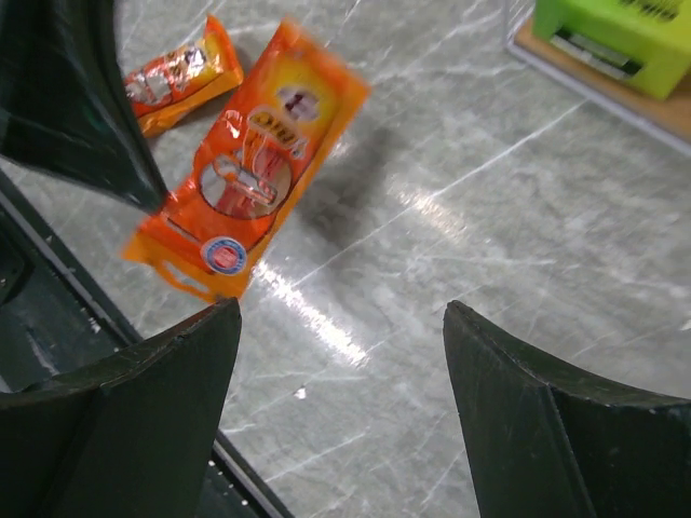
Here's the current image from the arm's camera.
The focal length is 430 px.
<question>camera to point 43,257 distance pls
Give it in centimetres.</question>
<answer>44.9 cm</answer>
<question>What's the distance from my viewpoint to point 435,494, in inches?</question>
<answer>11.4 in</answer>
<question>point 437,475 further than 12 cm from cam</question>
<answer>yep</answer>
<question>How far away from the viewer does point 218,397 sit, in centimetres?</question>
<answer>12.6 cm</answer>
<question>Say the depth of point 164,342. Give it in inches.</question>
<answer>4.0 in</answer>
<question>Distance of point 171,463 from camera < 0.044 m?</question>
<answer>nope</answer>
